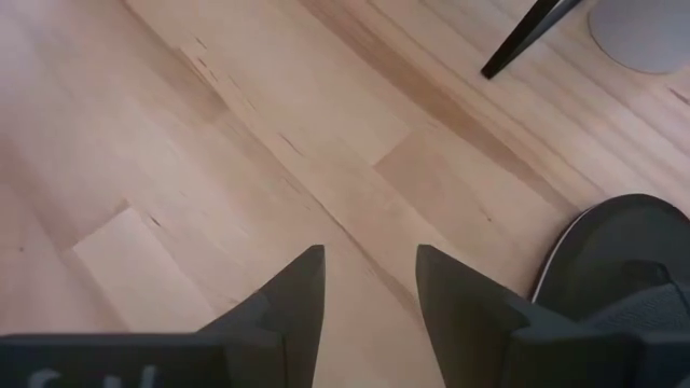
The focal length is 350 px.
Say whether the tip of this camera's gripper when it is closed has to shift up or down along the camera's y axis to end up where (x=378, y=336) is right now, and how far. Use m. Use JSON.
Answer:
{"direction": "down", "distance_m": 0.067}

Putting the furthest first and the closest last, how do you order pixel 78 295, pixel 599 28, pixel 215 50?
pixel 599 28 > pixel 215 50 > pixel 78 295

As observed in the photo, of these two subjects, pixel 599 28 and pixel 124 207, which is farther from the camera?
pixel 599 28

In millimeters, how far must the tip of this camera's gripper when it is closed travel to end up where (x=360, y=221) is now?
126

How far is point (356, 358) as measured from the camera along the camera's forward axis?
0.204 metres

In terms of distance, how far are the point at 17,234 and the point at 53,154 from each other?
5.5 centimetres

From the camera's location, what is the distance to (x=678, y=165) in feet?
0.914

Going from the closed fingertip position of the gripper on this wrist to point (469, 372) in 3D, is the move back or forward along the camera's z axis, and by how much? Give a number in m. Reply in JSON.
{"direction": "back", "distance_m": 0.036}

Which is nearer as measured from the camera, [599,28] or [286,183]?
[286,183]

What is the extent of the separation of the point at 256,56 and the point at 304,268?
0.235 metres

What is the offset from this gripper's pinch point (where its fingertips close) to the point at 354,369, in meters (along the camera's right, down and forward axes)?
(-0.004, 0.083, 0.093)

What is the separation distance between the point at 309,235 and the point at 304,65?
0.139 m

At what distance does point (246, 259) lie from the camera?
0.219m

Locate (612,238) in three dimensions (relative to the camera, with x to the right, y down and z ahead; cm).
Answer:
(17.6, 2.9, 22.5)

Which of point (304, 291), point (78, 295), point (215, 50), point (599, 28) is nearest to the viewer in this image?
point (304, 291)

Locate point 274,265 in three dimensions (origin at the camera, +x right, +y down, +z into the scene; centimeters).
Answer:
(-4.3, 4.4, 21.9)

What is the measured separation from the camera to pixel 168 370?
0.116 ft

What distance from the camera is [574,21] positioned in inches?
12.89

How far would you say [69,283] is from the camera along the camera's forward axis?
20.3 centimetres

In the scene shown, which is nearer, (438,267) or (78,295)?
(438,267)

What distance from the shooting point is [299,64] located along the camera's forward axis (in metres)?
0.276

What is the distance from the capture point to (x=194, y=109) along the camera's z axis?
0.830ft

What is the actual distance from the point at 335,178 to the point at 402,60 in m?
0.122

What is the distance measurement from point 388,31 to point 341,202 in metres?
0.162

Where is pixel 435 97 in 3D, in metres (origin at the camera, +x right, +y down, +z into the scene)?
(0.074, -0.078, 0.278)

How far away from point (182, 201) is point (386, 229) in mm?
136

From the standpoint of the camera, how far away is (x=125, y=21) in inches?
10.83
